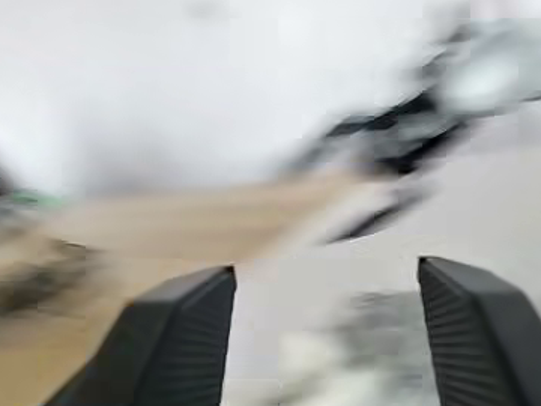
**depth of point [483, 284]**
7.3 cm

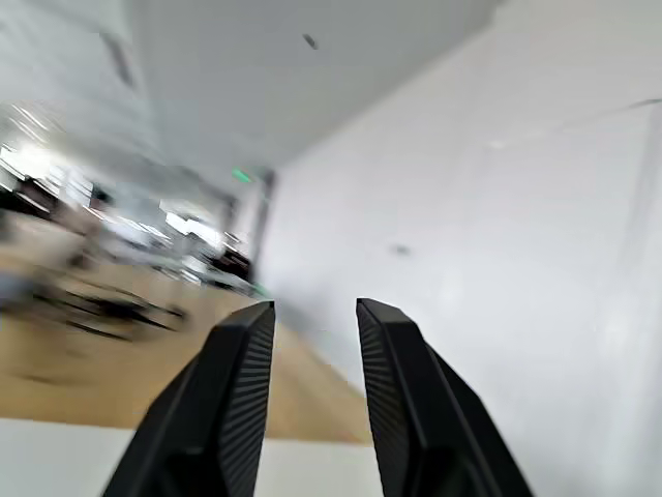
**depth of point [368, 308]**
8.2 cm

